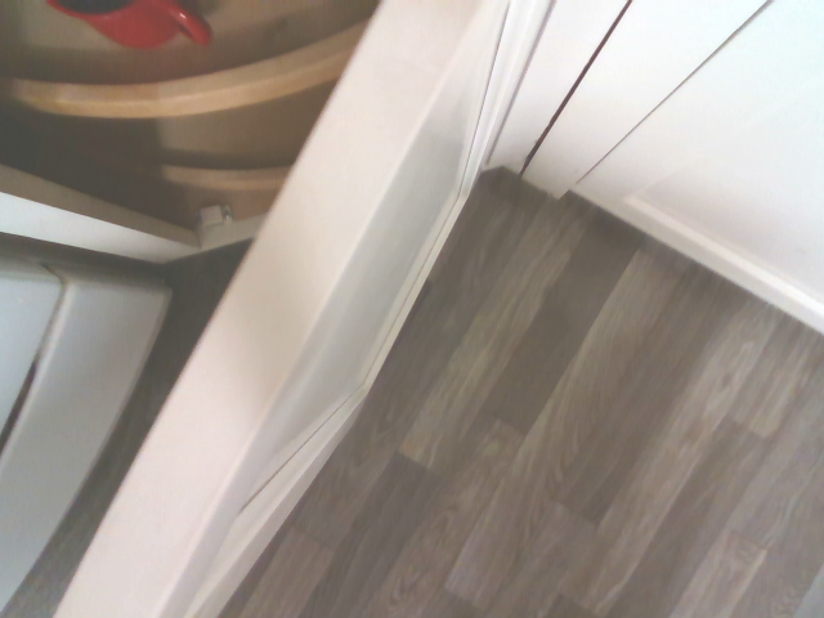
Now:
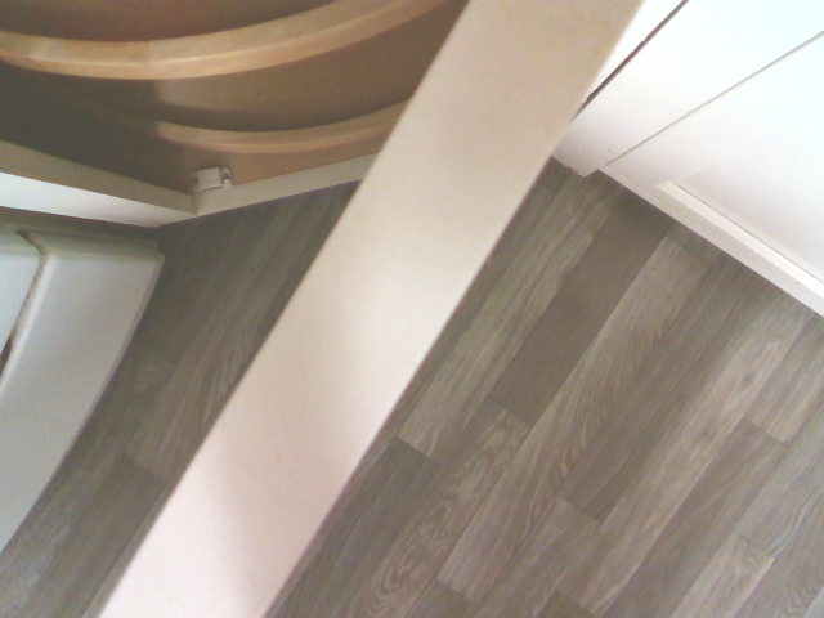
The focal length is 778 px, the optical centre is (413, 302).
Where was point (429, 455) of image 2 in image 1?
[429, 467]
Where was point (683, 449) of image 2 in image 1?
[670, 450]
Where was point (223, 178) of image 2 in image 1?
[224, 214]
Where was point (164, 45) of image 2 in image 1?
[170, 86]
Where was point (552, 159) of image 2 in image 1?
[529, 183]
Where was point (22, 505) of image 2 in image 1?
[45, 530]
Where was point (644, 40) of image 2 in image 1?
[589, 62]
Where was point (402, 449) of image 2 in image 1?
[403, 463]
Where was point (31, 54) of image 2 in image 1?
[57, 99]
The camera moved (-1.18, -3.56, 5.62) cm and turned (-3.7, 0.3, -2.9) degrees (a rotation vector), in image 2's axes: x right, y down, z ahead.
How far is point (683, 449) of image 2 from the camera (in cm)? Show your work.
In image 1: (670, 450)
Lens distortion: small
With the camera's turn undone = (670, 450) rotated by (3.7, -0.3, 2.9) degrees = (656, 411)
Disparity in y = 411 - 449 = -38 px
Pixels from centre = 411 - 302 = 109 px
Depth = (focal length · move down - pixels from centre · move ahead) / disparity = (778 · (-3.56) - 109 · 5.62) / (-38) = (-2769.68 - 612.58) / (-38) = -3382.26 / (-38) = 89.0 cm
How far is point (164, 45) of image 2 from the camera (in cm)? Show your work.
In image 1: (170, 86)
Lens distortion: small
With the camera's turn undone = (170, 86) rotated by (3.7, -0.3, 2.9) degrees = (173, 18)
Disparity in y = 18 - 45 = -27 px
Pixels from centre = 18 - 302 = -284 px
Depth = (focal length · move down - pixels from centre · move ahead) / disparity = (778 · (-3.56) - (-284) · 5.62) / (-27) = (-2769.68 - (-1596.08)) / (-27) = -1173.6 / (-27) = 43.5 cm
